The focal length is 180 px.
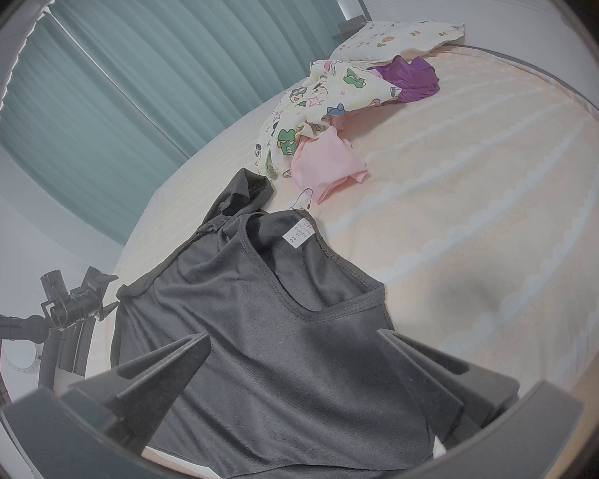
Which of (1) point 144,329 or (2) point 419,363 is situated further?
(1) point 144,329

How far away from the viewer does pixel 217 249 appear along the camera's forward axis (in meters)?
0.266

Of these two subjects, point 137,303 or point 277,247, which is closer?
point 277,247

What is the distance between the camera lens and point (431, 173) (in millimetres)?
177

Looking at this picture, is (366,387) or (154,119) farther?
(154,119)

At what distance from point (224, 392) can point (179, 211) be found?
1.792ft

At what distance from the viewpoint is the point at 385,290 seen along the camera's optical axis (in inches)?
5.44

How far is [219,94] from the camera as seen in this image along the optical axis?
1076 mm

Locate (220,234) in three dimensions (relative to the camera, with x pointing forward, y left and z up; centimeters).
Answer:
(27.3, 12.6, 0.9)

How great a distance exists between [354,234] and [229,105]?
5.105 feet

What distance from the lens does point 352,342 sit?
0.123 meters

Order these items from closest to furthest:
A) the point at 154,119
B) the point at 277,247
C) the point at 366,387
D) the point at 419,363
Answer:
the point at 419,363 → the point at 366,387 → the point at 277,247 → the point at 154,119

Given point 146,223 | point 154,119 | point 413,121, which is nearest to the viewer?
point 413,121

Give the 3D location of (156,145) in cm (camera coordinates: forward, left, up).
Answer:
(117.6, 122.0, 83.4)

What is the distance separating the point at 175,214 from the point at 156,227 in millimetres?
160

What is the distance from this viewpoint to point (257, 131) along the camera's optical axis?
57.4 cm

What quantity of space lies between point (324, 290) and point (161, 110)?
5.754ft

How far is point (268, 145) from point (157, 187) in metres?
1.827

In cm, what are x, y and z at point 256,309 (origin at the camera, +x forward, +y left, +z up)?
(18.2, 4.6, -7.5)

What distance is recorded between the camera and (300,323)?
0.153 meters

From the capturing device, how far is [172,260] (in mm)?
336

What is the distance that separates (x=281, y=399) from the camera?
118 mm

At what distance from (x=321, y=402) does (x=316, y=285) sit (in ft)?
0.325
